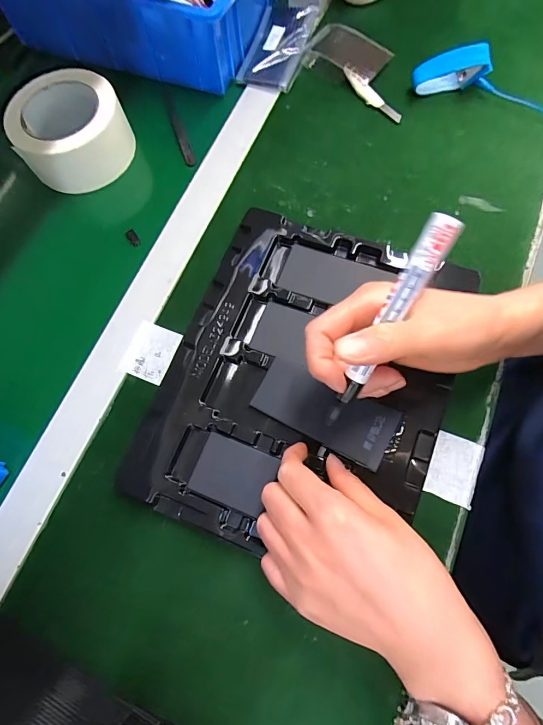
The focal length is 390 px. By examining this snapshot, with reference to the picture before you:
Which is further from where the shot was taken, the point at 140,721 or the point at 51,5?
the point at 51,5

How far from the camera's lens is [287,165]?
0.40 metres

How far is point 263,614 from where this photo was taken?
0.28 m

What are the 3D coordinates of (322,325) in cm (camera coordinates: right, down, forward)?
(3.1, -2.2, 24.0)

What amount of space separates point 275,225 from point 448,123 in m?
0.22

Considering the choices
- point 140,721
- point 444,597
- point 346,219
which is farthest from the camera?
point 346,219

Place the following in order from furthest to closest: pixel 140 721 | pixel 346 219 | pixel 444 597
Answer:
pixel 346 219 > pixel 140 721 > pixel 444 597

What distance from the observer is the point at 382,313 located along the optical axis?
0.733ft

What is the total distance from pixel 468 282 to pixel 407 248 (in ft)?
0.21

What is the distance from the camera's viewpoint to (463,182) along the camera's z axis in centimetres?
38.6

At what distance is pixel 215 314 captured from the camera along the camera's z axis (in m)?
0.34

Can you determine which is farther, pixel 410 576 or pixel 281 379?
pixel 281 379

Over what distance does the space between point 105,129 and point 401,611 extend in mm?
461

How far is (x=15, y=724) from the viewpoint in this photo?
0.20m

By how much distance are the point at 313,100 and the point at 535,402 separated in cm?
37.3

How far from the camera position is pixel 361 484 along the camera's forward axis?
0.873 feet

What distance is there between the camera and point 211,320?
337 millimetres

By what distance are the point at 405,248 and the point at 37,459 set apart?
0.37 metres

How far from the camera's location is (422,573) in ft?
0.71

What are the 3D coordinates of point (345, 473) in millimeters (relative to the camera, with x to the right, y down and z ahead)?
(52, 79, 274)

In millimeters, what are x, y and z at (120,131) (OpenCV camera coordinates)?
(-154, -233, 400)

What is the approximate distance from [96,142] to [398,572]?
0.44 metres
